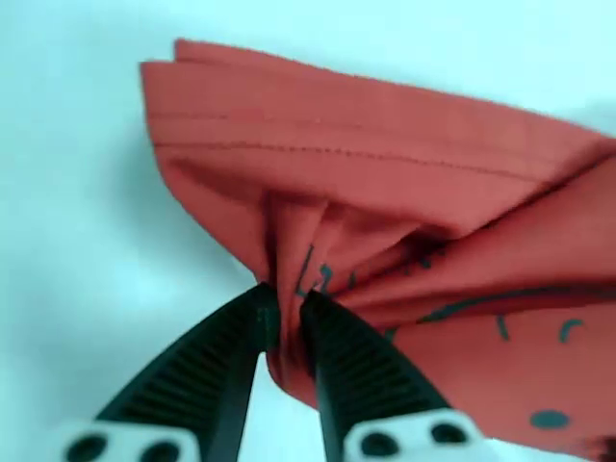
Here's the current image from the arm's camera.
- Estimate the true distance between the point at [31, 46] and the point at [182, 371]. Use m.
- Close to 0.154 m.
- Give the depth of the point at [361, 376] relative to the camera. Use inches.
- Somewhere near 3.6 in.
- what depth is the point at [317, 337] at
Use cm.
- The point at [317, 337] sits about 10.7 cm away.
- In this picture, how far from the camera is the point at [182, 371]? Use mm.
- Roughly 93 mm.
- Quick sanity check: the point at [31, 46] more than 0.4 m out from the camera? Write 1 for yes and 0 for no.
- 0
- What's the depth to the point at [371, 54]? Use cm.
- I'd say 16.4 cm.
